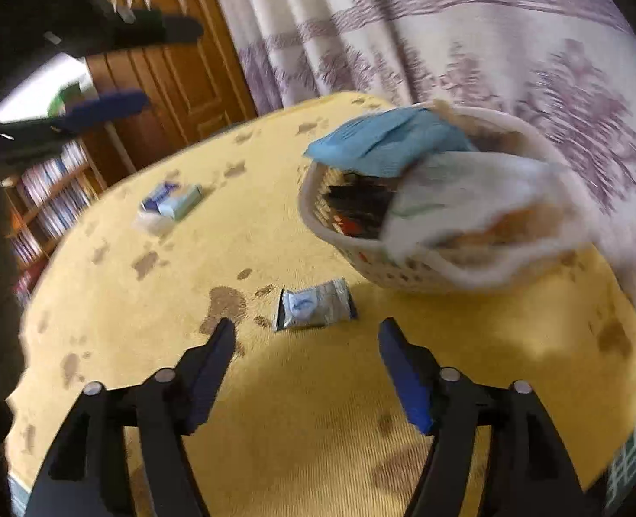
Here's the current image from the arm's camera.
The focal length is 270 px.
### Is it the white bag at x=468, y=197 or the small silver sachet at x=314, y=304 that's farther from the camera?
small silver sachet

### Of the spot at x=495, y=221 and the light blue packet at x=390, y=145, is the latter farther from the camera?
yes

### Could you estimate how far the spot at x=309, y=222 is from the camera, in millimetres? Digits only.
125

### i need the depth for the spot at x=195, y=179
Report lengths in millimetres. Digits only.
382

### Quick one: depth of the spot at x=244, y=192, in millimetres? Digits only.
306

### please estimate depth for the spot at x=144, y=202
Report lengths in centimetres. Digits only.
34.1

